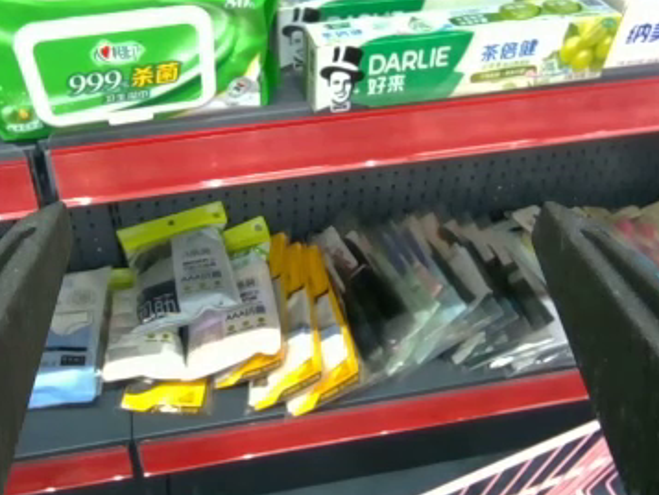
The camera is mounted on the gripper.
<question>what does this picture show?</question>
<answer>it shows store shelves with red edges holding wipes, darlie boxes and lots of small packaged goods, with dark gripper fingers at the sides.</answer>
<question>Quick one: depth of the surface at x=425, y=259? In millimetres, please.</question>
<answer>About 917 millimetres.</answer>
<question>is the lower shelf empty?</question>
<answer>no, it's filled with packaged items.</answer>
<question>I want the one farther from the camera, the surface at x=407, y=144 or the surface at x=264, y=235.</question>
<answer>The surface at x=264, y=235.</answer>
<question>For this image, determine the depth of the green wipes pack near x=107, y=34. In millimetres, please.</question>
<answer>About 359 millimetres.</answer>
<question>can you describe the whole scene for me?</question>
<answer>two dark shelves with red front strips are stocked with packaged goods. the upper one has a green wipes pack and darlie boxes, while the lower one holds rows of plastic packets, some with yellow or lime green on them. a dark gripper finger sticks in from each side.</answer>
